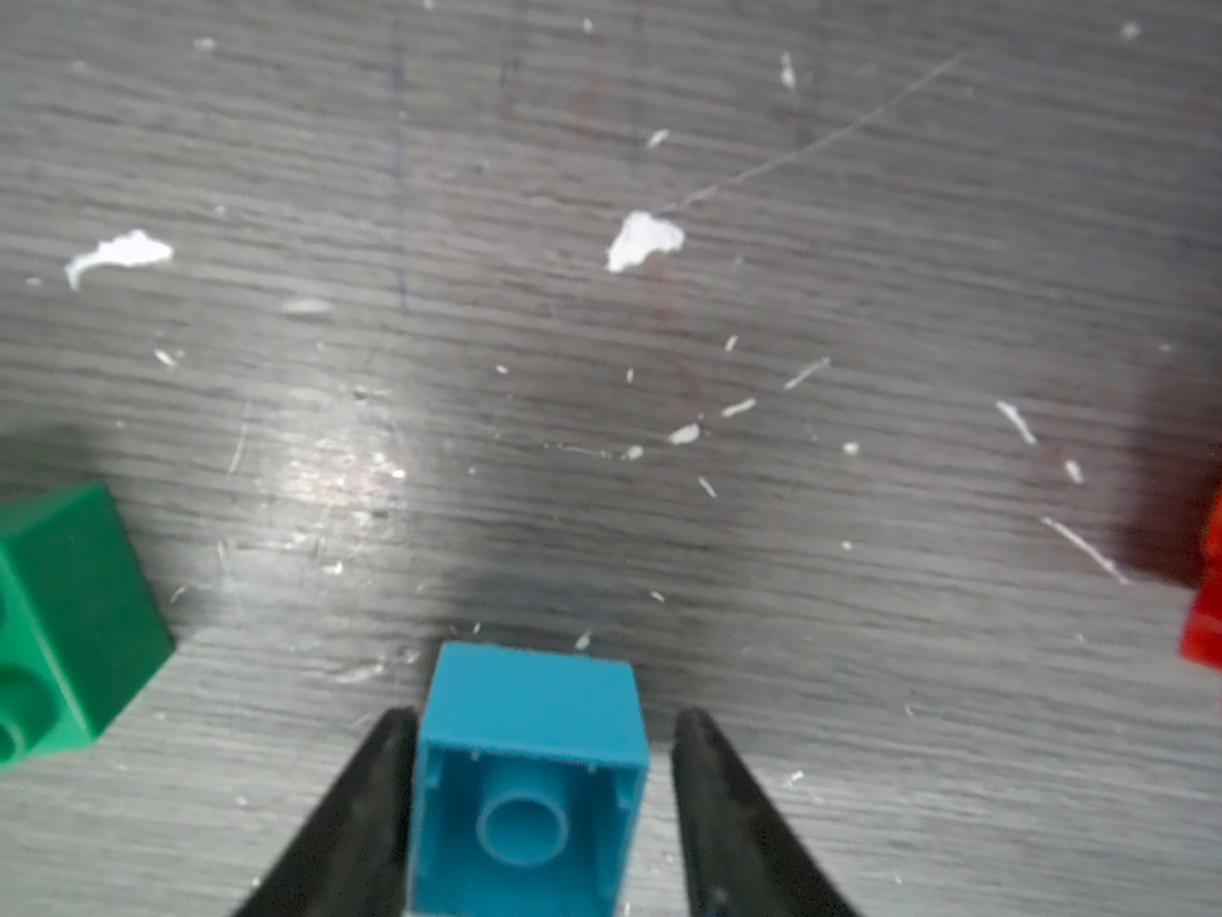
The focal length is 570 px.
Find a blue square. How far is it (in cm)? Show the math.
Position in the image: (531, 744)
Opposite edges: (414, 776), (640, 796)
Size in pixels = √((640 - 414)² + (796 - 776)²) = 227 px
Actual size ≈ 3.1 cm
Depth = focal length · actual size / size in pixels = 570 · 3.1 / 227 = 7.8 cm
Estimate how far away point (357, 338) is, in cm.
8.5
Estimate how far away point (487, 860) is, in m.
0.085
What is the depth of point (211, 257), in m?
0.082
